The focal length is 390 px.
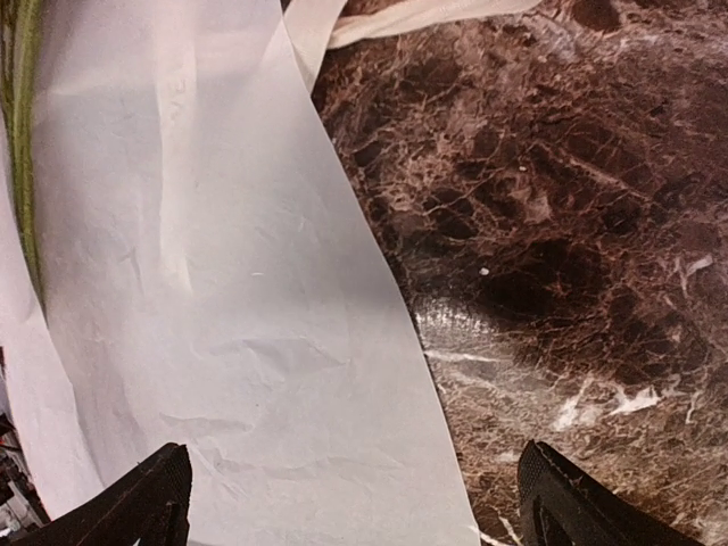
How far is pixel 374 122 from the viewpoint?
12.4 cm

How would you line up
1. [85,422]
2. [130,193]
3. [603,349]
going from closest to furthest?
[603,349] → [130,193] → [85,422]

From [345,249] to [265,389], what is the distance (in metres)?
0.084

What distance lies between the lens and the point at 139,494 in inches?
2.62

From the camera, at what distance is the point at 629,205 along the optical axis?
0.325 ft

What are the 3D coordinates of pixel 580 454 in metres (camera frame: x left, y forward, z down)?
(-0.091, 0.126, 0.072)

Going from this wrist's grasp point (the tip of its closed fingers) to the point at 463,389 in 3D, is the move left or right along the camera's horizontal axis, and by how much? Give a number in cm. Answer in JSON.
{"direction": "right", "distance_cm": 4.1}

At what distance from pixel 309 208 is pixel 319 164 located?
0.017 m

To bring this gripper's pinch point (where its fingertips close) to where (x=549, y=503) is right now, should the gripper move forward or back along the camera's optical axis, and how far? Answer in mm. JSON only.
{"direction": "back", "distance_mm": 18}

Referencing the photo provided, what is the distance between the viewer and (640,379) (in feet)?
0.361

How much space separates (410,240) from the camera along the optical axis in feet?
0.431

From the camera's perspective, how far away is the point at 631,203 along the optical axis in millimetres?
98

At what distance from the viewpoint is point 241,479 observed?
21.3 cm

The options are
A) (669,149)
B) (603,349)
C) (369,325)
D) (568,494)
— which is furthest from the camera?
(369,325)

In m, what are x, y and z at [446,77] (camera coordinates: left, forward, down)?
(-0.029, 0.111, -0.062)

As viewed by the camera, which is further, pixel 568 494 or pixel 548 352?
pixel 548 352

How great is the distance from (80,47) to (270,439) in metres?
0.258

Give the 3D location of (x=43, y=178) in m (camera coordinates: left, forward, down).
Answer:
(0.230, 0.220, -0.071)

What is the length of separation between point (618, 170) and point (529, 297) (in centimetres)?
5.1

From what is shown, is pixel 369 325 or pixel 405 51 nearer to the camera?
pixel 405 51

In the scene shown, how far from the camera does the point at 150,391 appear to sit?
22.7 centimetres

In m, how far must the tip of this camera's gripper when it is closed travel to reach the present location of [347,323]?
0.065

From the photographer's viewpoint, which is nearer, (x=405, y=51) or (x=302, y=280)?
(x=405, y=51)

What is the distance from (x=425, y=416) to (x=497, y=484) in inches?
1.91

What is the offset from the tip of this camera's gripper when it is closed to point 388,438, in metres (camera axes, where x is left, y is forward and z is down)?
(-0.014, 0.062, 0.018)

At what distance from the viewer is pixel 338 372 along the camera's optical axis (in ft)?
0.514

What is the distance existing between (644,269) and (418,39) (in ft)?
0.343
